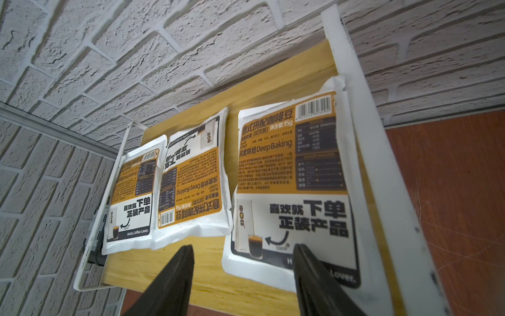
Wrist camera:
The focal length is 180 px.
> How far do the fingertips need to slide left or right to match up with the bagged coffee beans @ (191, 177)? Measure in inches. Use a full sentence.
The off-center distance of the bagged coffee beans @ (191, 177) from the gripper centerline is 2.1 in to the left.
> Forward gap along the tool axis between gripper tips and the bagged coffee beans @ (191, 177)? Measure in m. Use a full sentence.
The along-axis distance from the fingertips to the bagged coffee beans @ (191, 177) works out to 0.084 m.
